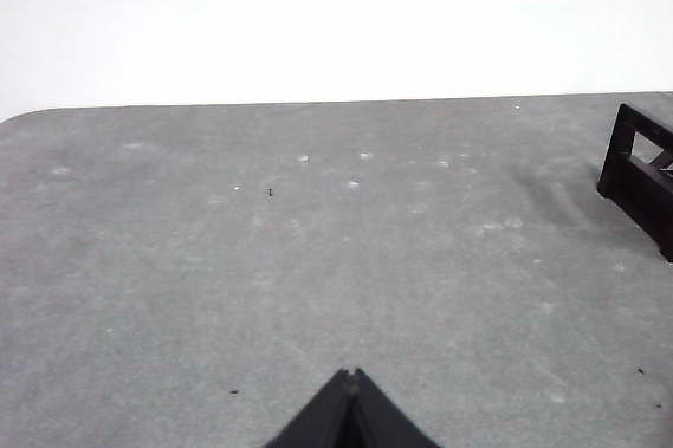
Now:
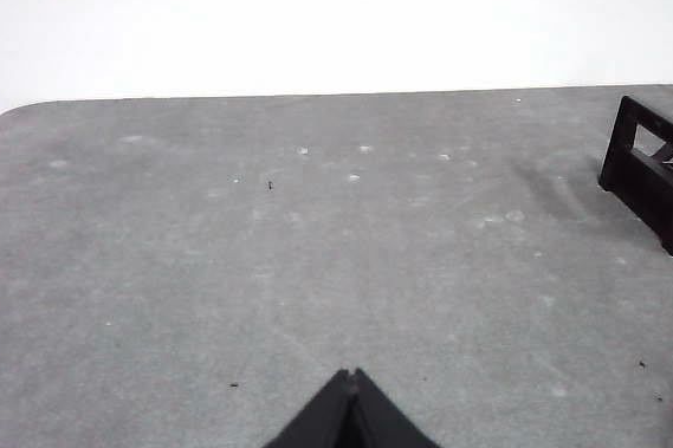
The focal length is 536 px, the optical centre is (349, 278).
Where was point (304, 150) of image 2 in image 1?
[304, 157]
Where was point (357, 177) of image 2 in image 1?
[357, 184]
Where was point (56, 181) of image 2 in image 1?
[57, 188]
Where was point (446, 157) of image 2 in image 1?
[445, 164]
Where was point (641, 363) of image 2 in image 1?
[640, 370]
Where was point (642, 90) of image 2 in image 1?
[641, 97]
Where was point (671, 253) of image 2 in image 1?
[669, 260]
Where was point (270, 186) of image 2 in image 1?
[270, 193]
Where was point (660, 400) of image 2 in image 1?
[659, 406]
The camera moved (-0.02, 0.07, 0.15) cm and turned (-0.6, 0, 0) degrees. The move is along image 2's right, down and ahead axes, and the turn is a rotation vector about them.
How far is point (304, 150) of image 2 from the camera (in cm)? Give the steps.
In image 1: (304, 157)
Lens distortion: small
Corrected for the turn = (304, 157) rotated by (0.6, 0, 0) degrees = (304, 151)
Parallax in y = 151 − 150 = 1 px, too small to triangulate
Depth ≈ 55.1 cm
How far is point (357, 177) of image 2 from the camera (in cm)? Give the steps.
In image 1: (357, 184)
Lens distortion: small
Corrected for the turn = (357, 184) rotated by (0.6, 0, 0) degrees = (357, 178)
Parallax in y = 178 − 177 = 1 px, too small to triangulate
Depth ≈ 49.6 cm
